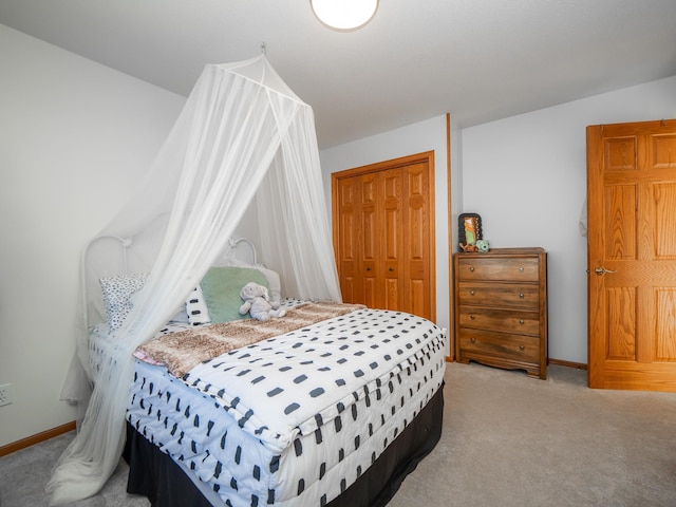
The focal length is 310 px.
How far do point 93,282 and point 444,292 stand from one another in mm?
3127

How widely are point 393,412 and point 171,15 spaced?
255 cm

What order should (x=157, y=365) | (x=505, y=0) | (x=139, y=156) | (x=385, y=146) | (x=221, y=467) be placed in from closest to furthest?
1. (x=221, y=467)
2. (x=157, y=365)
3. (x=505, y=0)
4. (x=139, y=156)
5. (x=385, y=146)

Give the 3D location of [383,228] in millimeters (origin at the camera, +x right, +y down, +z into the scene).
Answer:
(566, -306, 3859)

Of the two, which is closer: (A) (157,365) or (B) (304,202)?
(A) (157,365)

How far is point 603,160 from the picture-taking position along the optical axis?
2584 mm

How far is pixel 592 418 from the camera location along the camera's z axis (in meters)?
2.19

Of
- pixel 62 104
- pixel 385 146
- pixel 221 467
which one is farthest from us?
pixel 385 146

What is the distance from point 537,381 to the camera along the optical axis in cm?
281

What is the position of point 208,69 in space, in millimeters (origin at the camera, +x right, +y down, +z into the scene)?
(-708, -1008, 1715)

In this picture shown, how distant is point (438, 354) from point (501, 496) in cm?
72

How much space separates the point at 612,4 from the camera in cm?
182

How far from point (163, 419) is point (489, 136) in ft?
12.8

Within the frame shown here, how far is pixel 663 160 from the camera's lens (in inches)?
98.3

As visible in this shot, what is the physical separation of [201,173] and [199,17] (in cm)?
104

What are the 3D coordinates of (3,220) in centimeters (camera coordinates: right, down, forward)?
(-208, -21, 195)

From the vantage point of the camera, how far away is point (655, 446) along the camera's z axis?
73.7 inches

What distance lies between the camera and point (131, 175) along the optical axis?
2.53m

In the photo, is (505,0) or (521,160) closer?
(505,0)

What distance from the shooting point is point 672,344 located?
250 centimetres

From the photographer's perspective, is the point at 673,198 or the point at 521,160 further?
the point at 521,160

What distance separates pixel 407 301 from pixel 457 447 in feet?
6.19

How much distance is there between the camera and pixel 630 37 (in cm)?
211
